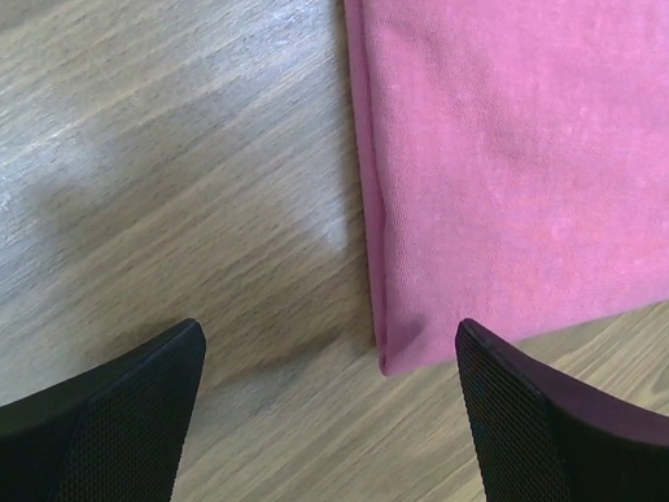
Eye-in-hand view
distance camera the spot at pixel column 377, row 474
0.191 metres
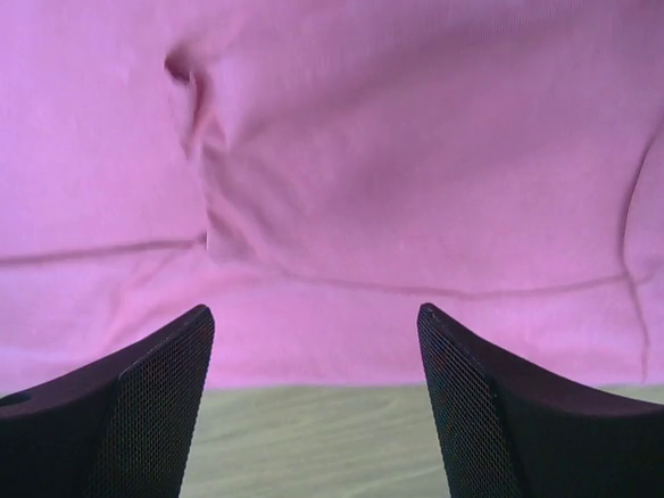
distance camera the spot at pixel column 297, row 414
0.304 metres
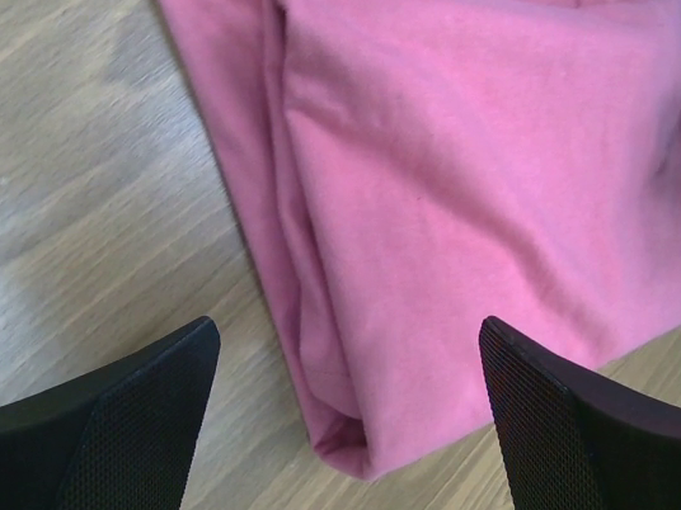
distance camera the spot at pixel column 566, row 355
0.237 metres
